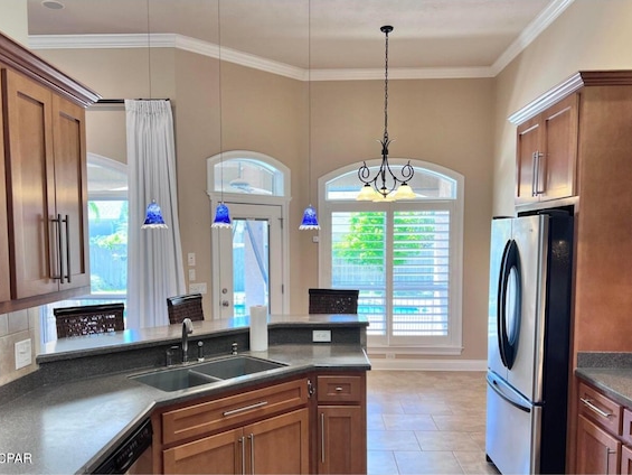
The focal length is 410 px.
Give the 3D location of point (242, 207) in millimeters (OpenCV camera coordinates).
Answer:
(-861, -346, 4786)

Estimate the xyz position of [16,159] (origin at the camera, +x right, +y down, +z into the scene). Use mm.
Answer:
(-1225, -318, 1662)

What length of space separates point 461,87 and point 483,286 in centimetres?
251

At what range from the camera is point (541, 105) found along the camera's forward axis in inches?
115

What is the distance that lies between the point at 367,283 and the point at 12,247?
4.16m

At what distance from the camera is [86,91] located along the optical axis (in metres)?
2.12

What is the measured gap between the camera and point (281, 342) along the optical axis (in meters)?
3.08

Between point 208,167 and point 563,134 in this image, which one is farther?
point 208,167

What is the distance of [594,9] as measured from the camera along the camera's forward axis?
324 centimetres

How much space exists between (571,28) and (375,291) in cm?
335

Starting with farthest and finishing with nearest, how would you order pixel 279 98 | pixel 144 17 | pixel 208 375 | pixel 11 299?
1. pixel 279 98
2. pixel 144 17
3. pixel 208 375
4. pixel 11 299

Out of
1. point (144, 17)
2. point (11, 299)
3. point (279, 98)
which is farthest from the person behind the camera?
point (279, 98)

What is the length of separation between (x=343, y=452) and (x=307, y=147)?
368 cm

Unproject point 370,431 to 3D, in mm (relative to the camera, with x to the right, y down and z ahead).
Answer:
(489, 1734, 3691)

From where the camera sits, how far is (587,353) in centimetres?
251

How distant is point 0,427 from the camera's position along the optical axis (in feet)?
5.58

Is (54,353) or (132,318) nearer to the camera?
(54,353)

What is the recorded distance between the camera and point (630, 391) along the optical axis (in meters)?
2.14

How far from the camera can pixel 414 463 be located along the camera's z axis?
10.5ft

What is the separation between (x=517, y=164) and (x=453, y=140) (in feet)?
6.45

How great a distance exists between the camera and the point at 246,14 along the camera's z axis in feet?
12.5

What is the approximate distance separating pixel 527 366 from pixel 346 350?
1.16m

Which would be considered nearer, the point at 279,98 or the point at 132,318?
the point at 132,318
